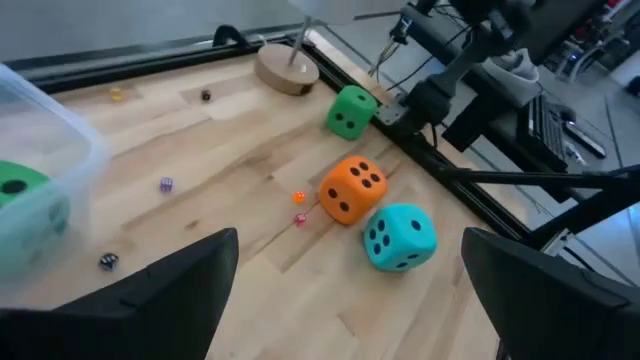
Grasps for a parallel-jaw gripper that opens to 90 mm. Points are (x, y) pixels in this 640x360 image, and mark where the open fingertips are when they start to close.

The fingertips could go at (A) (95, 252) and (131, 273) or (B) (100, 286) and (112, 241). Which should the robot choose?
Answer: B

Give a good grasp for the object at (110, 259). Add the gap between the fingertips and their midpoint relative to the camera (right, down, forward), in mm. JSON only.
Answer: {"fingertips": [[106, 251], [111, 275]], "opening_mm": 30, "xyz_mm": [-232, 88, 348]}

